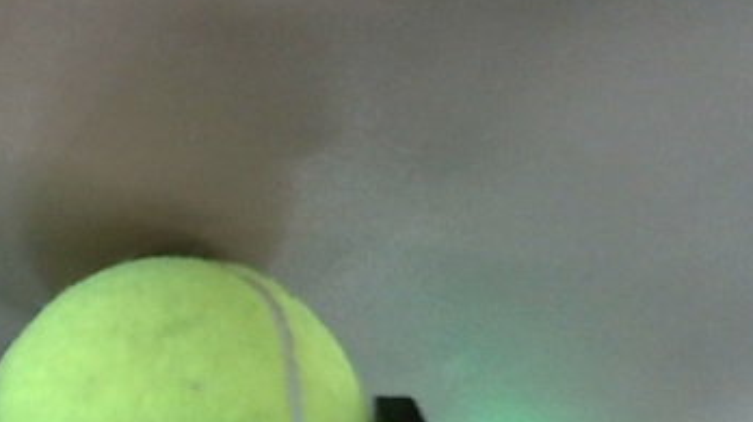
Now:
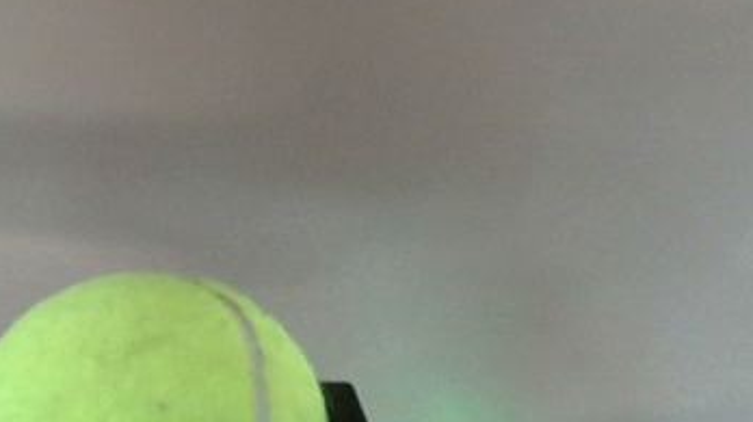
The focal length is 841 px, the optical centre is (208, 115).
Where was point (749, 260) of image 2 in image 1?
out of view
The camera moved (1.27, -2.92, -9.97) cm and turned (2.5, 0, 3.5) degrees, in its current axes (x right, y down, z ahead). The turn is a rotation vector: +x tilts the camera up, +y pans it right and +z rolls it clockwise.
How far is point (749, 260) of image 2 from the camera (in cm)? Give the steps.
Same point in image 1: out of view, so can't triangulate
Estimated depth ≈ 28.3 cm
